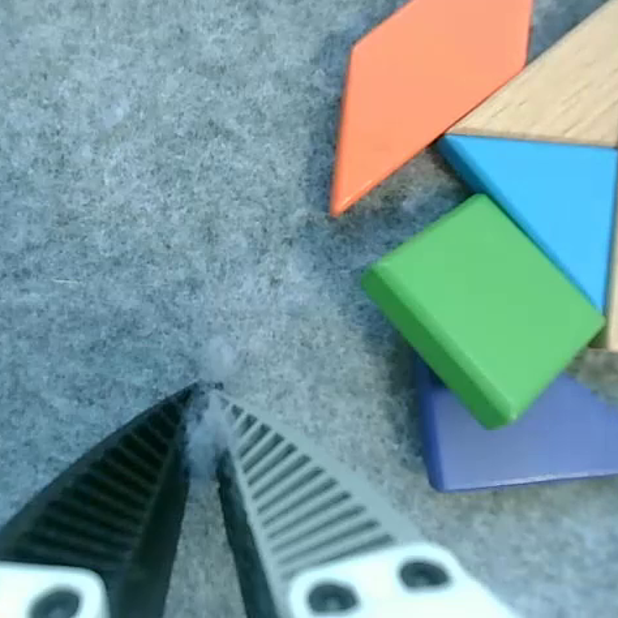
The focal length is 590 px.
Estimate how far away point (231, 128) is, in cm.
13.1
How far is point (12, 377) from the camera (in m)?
0.135
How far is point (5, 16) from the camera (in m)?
0.136
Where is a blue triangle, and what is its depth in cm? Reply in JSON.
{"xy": [556, 188], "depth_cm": 12.0}
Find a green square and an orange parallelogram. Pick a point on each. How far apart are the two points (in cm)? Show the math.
Green square: pixel (494, 318), depth ≈ 11.1 cm
Orange parallelogram: pixel (442, 54), depth ≈ 12.1 cm
Offset across the image ≈ 5.4 cm
Depth offset = 12.1 − 11.1 = 1.0 cm
Distance = √(offset across the image² + depth offset²) = √(5.4² + 1.0²) = 5.5 cm
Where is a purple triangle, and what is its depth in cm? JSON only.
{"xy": [570, 436], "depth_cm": 11.5}
